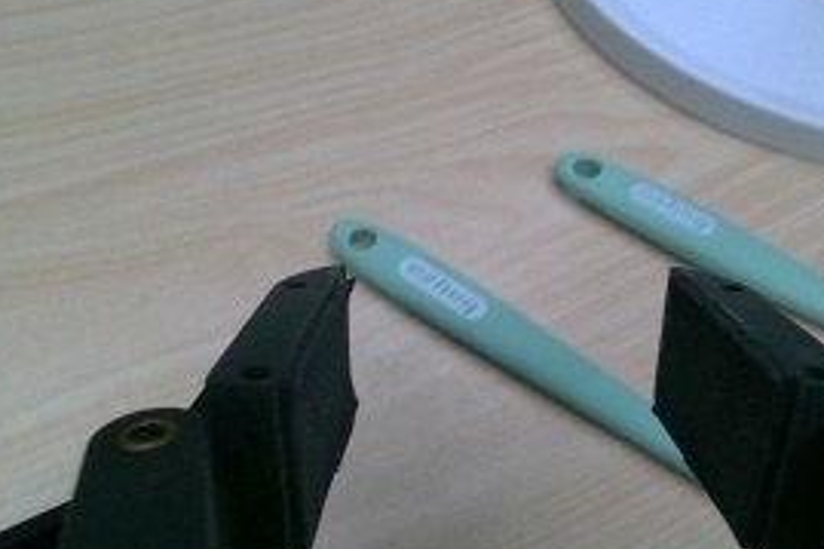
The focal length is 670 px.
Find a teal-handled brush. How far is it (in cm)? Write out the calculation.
Location: (390, 265)
Edge pixels: (502, 367), (530, 323)
Span in the image = sqrt((530 - 502)^2 + (367 - 323)^2) = 52 px
True span ≈ 1.3 cm
Distance from the camera = focal length * true span / span in the image = 670 * 1.3 / 52 = 16.8 cm
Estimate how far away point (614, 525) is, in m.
0.144
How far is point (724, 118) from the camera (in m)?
0.207
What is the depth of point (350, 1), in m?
0.226
